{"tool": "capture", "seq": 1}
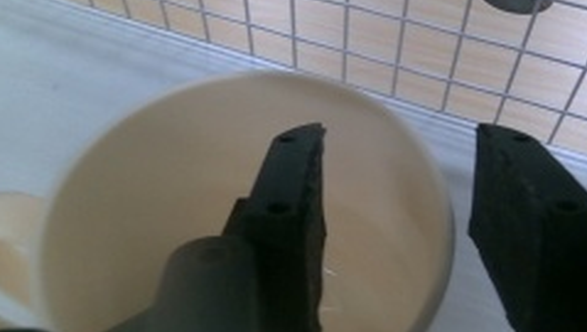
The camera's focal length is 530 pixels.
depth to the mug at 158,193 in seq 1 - 140mm
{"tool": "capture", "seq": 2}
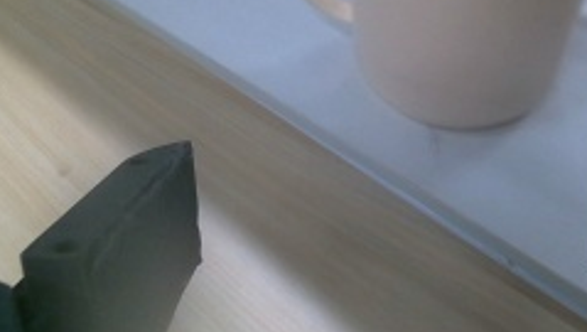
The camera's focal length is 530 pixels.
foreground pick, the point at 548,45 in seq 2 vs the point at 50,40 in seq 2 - the point at 548,45 in seq 2
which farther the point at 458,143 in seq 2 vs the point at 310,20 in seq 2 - the point at 310,20 in seq 2
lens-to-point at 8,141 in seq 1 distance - 248mm
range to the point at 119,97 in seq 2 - 256mm
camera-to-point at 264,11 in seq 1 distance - 321mm
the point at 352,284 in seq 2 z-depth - 187mm
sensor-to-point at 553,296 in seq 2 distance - 171mm
